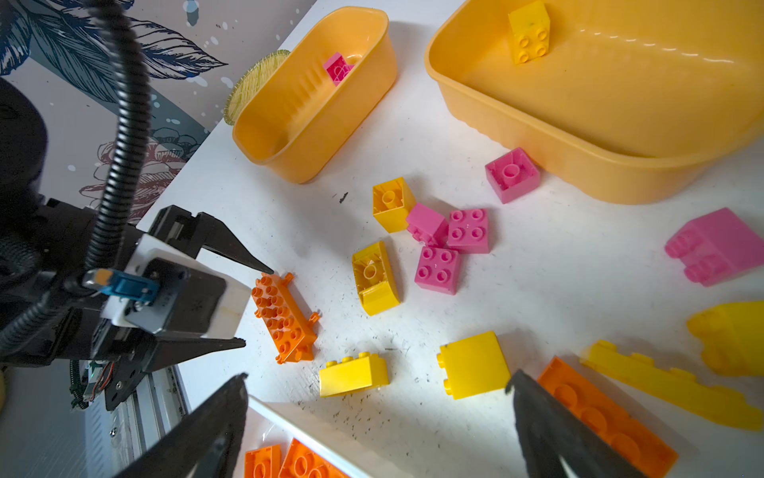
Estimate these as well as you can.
Q: If you index the photo as a matrix with rows counted from the top, does the small pink studded plastic cube at pixel column 439, row 267 sit in an earlier row than the yellow block at pixel column 696, row 394?
A: yes
Q: Supposing the image were spun a quarter turn four times, would the small pink studded plastic cube at pixel column 439, row 267 lie to the left or right of the yellow block at pixel column 696, row 394?
A: left
Q: Suppose someone stood far beyond both objects, looking straight back toward the camera. Which would be farther from them, the yellow block at pixel column 696, row 394 or the small pink studded plastic cube at pixel column 439, row 267?
A: the yellow block
Q: If a laser pointer's dot moved from the yellow block at pixel column 696, row 394 to the small pink studded plastic cube at pixel column 439, row 267 on a screen displaying this picture, would it travel left or right?
A: left
Q: Does a band rising from the image's bottom edge touch the yellow block at pixel column 696, row 394 before it touches the small pink studded plastic cube at pixel column 439, row 267?
A: yes
